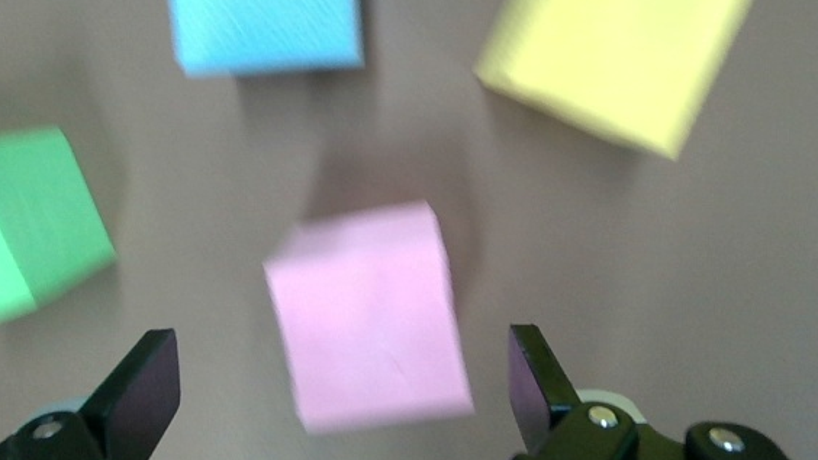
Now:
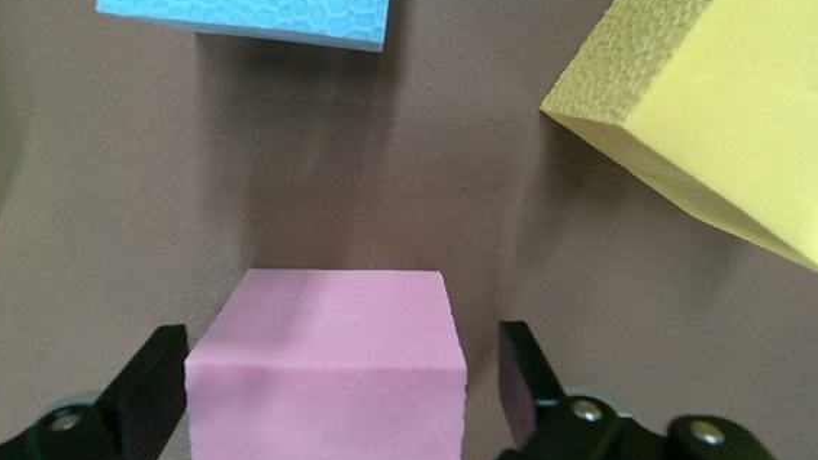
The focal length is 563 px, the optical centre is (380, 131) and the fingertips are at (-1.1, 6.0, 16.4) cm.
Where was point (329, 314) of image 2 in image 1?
[355, 236]
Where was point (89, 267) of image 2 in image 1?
[187, 247]
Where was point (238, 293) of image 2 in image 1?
[293, 237]
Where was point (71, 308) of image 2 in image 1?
[180, 277]
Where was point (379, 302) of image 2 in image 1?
[386, 223]
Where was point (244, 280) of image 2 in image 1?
[295, 231]
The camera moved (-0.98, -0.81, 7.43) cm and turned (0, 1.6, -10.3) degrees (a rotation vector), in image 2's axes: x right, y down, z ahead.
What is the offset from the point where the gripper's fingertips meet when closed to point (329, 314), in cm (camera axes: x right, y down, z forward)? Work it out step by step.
Same point in image 1: (355, 236)
Lens distortion: small
With the camera's turn undone = (355, 236) rotated by (0, -1.6, 10.3) degrees = (321, 229)
Shift in y = 229 − 314 = -85 px
Pixels from centre = 229 − 131 = 98 px
Depth = (focal length × move down − pixels from centre × move ahead) / shift = (563 × (-0.81) − 98 × 7.43) / (-85) = (-456.03 − 728.14) / (-85) = -1184.17 / (-85) = 13.9 cm
Right of the camera = (x − centre x) × depth / focal length = (329 − 380) × 13.9 / 563 = -1.3 cm
Down from the camera = (y − centre y) × depth / focal length = (314 − 131) × 13.9 / 563 = 4.5 cm
From the fingertips = (right, down, depth) − fingertips = (-1.3, 4.5, 13.9) − (-1.1, 6.0, 16.4) = (-0.2, -1.5, -2.5) cm
Between the fingers? maybe
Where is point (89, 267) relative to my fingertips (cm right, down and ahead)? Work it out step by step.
Same point in image 1: (187, 247)
Lens distortion: small
With the camera's turn undone = (187, 247) rotated by (0, -1.6, 10.3) degrees = (151, 210)
Shift in x = 151 − 89 = 62 px
Pixels from centre = 151 − 380 = -229 px
Depth = (focal length × move right − pixels from centre × move ahead) / shift = (563 × (-0.98) − (-229) × 7.43) / 62 = (-551.74 − (-1701.47)) / 62 = 1149.73 / 62 = 18.5 cm
Right of the camera = (x − centre x) × depth / focal length = (89 − 380) × 18.5 / 563 = -9.6 cm
Down from the camera = (y − centre y) × depth / focal length = (267 − 131) × 18.5 / 563 = 4.5 cm
From the fingertips = (right, down, depth) − fingertips = (-9.6, 4.5, 18.5) − (-1.1, 6.0, 16.4) = (-8.5, -1.5, 2.1) cm
Between the fingers? no
